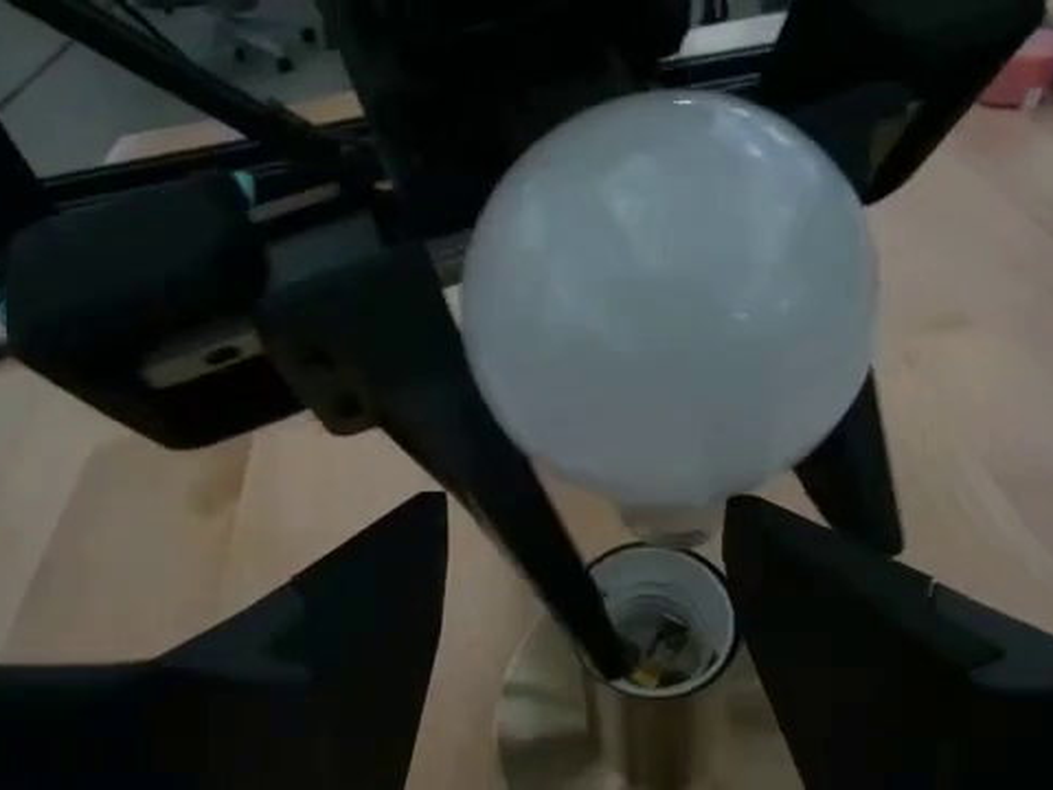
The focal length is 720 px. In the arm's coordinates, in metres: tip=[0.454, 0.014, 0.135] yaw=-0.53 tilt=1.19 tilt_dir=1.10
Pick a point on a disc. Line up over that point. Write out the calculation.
Disc: at (551, 753)
Spot straight below the gripper: (600, 584)
Error right in the image ≈ -0.024 m
Error up in the image ≈ 0.019 m (measured parallel to the ground, though from here the point appears below the landing spot)
Image right, in the arm's axes = (cos(yaw), sin(yaw)) = (cos(-0.53), sin(-0.53)) = (0.863, -0.506)
Image up, in the arm's axes = (-sin(yaw), cos(yaw)) = (0.506, 0.863)
Move = error right * image right + error up * image up = -0.024 * (0.863, -0.506) + 0.019 * (0.506, 0.863) = (-0.011, 0.029) m
Target = tip + move = (0.454, 0.014) + (-0.011, 0.029) = (0.443, 0.043) m
Length of the move = sqrt((-0.011)^2 + 0.029^2) = 0.031 m
Lined up before the move (within 0.02 m)? 0.031 >= 0.02, so no
